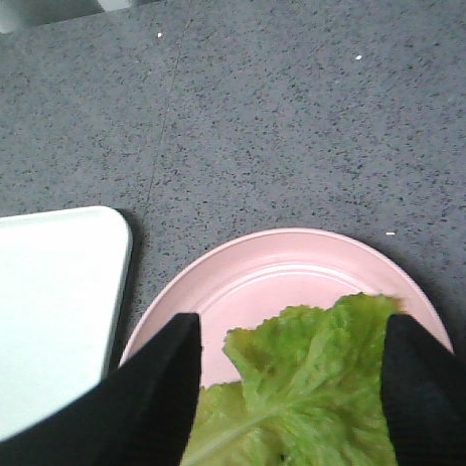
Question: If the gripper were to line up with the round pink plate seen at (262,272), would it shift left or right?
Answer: Left!

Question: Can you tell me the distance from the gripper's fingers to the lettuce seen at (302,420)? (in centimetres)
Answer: That's about 15.4 centimetres.

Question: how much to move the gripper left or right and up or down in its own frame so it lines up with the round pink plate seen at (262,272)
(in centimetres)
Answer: Move 1.7 centimetres left and 7.0 centimetres down.

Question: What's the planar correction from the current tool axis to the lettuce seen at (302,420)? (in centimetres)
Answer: Move the gripper 0.6 centimetres right and 11.5 centimetres down.

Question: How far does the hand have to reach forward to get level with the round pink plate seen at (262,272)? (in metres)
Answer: Looks like 0.182 metres.

